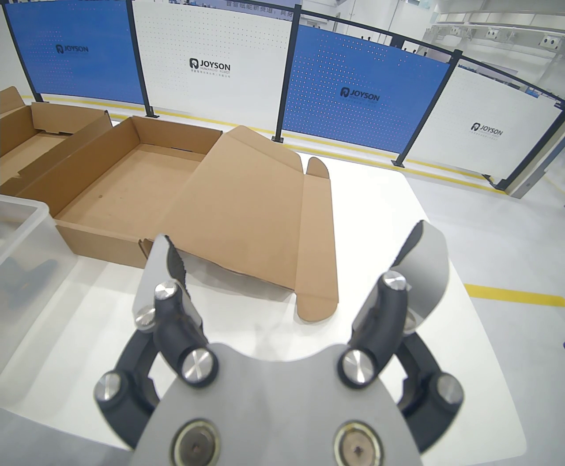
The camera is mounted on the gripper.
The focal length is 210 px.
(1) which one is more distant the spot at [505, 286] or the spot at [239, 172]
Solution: the spot at [505, 286]
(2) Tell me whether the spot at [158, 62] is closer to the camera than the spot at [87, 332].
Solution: no
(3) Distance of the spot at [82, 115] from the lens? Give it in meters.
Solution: 0.447 meters
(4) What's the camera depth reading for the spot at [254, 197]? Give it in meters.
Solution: 0.374 meters
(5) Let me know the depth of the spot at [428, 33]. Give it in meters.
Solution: 2.210 meters
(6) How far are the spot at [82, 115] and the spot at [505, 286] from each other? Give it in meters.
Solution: 2.458 meters
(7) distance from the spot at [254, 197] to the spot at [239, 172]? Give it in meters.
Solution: 0.064 meters
